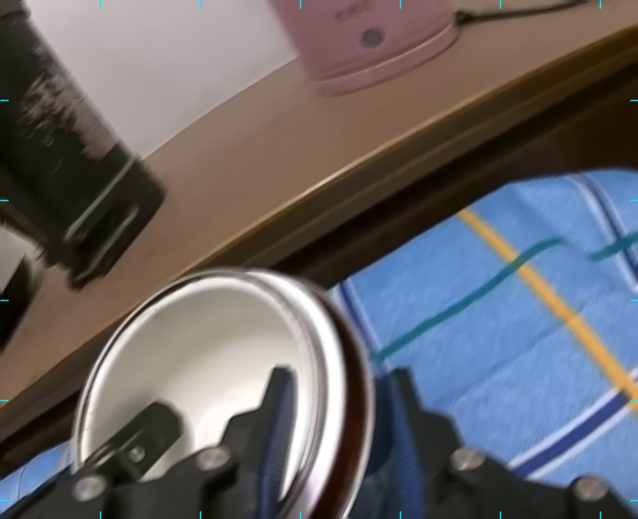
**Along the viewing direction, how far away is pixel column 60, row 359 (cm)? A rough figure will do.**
The camera sees pixel column 60, row 359 at a depth of 25 centimetres.

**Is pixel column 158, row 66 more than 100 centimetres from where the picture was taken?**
no

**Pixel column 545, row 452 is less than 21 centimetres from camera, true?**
yes

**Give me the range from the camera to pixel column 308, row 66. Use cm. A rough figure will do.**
The camera is separated from pixel column 308, row 66 by 33 centimetres.

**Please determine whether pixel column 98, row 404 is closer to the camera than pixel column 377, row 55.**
yes

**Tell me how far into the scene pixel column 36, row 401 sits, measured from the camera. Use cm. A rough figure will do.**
The camera sees pixel column 36, row 401 at a depth of 26 centimetres.

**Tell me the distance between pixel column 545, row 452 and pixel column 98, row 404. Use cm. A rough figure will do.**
As the crow flies, pixel column 545, row 452 to pixel column 98, row 404 is 17 centimetres.

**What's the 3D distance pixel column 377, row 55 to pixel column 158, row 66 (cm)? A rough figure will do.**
The real-world distance between pixel column 377, row 55 and pixel column 158, row 66 is approximately 37 centimetres.

